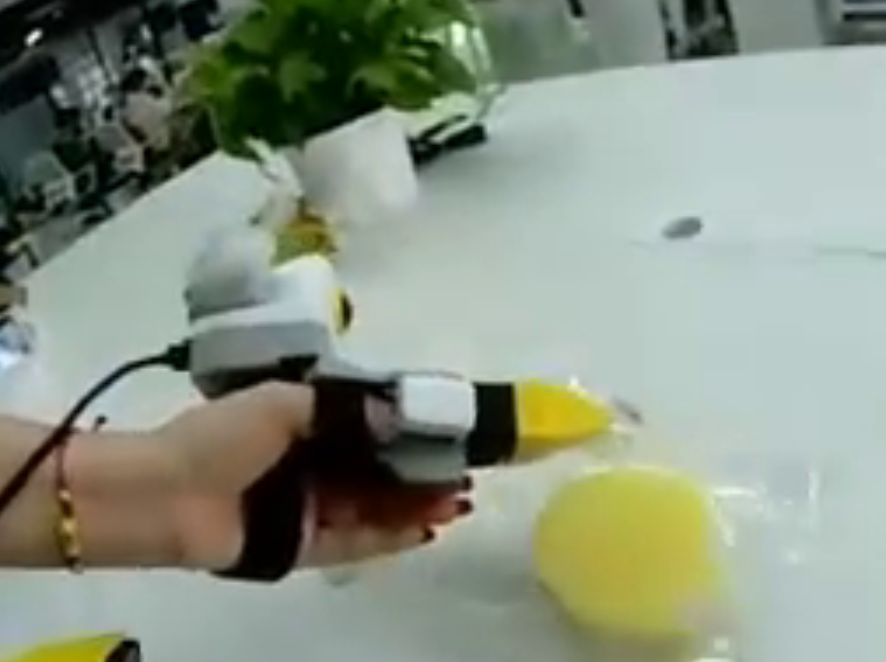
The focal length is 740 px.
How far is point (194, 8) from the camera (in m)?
5.725
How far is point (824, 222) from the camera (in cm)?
55.9
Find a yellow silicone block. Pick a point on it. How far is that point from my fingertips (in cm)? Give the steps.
Where the fingertips would meet: pixel (600, 624), depth ≈ 12.8 cm
Yellow silicone block: pixel (628, 537), depth ≈ 30.2 cm
Forward = object depth − fingertip depth = 30.2 − 12.8 = 17.4 cm
Right of the fingertips ≈ 2.7 cm
Down from the fingertips ≈ 3.6 cm
Straight-line distance = √(forward² + right² + down²) = √(17.4² + 2.7² + 3.6²) = 18.0 cm
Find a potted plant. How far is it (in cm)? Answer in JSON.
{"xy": [316, 75], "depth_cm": 74.6}
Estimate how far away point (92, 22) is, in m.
5.160
